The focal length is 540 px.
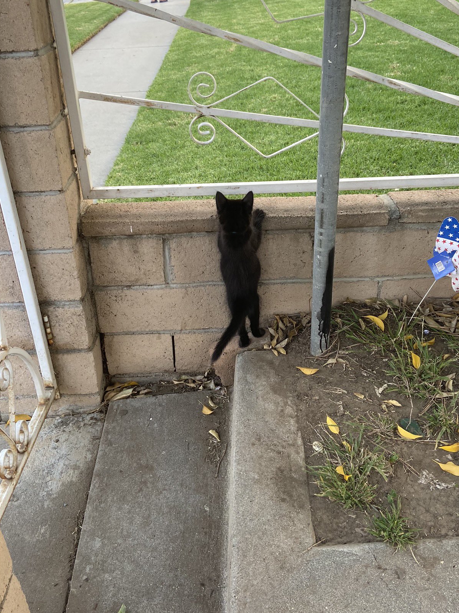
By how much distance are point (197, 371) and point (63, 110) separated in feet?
4.87

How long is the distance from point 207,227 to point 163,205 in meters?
0.26

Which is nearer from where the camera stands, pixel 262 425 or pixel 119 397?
pixel 262 425

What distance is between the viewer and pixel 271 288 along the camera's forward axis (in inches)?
109

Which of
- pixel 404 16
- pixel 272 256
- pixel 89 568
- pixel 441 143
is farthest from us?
pixel 404 16

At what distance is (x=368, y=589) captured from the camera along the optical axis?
168 cm

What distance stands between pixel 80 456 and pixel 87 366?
428mm

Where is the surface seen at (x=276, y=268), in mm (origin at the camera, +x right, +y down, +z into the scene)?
(237, -190, 2718)

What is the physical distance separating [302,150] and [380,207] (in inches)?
52.6

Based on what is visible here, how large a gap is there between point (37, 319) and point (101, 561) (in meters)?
1.07

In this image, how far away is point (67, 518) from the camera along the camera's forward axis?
2.31 meters

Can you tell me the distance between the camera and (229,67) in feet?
17.8

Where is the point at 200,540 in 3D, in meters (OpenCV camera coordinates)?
(-0.11, 0.93, 2.18)

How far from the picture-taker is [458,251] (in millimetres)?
2292

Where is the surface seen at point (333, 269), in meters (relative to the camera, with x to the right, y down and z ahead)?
(0.51, -0.18, 2.65)

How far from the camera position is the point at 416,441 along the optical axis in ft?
7.07

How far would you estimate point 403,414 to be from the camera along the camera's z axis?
2.26m

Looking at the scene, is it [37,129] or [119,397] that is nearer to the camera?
[37,129]

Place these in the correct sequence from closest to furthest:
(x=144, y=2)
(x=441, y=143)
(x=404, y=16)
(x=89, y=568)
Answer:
(x=89, y=568) < (x=441, y=143) < (x=404, y=16) < (x=144, y=2)

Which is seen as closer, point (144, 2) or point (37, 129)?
point (37, 129)

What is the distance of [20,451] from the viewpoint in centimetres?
229

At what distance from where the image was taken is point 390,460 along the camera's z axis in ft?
6.78

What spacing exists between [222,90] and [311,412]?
333cm
